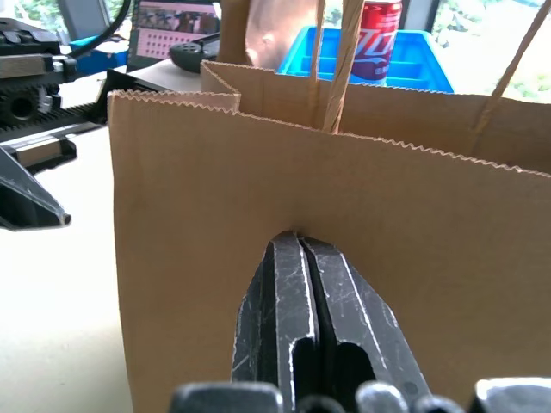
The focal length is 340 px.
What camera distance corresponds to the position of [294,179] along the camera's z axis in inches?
3.82

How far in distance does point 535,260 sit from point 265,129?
76 mm

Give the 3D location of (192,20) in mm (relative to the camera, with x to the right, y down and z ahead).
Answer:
(-189, -445, 801)

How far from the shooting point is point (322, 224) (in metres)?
0.097

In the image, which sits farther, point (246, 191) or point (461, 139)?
point (461, 139)

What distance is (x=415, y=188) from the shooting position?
0.085 m

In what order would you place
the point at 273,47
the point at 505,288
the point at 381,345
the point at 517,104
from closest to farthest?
the point at 381,345, the point at 505,288, the point at 517,104, the point at 273,47

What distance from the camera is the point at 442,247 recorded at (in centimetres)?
8.8

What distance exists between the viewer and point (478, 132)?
173 millimetres

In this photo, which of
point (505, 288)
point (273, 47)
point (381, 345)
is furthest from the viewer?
point (273, 47)

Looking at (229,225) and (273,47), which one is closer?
(229,225)

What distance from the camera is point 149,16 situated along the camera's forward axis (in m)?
0.854

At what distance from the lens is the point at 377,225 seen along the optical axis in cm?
9.2

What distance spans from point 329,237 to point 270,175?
0.081 ft

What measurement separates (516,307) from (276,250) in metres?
0.065

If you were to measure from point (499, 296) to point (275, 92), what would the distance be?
0.141 m

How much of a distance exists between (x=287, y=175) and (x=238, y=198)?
18 mm

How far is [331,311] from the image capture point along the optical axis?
0.064m

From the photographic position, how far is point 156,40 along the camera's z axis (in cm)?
86.1

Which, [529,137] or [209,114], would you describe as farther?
[529,137]

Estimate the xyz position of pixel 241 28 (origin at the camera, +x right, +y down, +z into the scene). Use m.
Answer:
(-0.044, -0.259, 0.489)

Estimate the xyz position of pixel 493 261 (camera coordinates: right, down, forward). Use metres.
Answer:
(0.056, 0.014, 0.084)
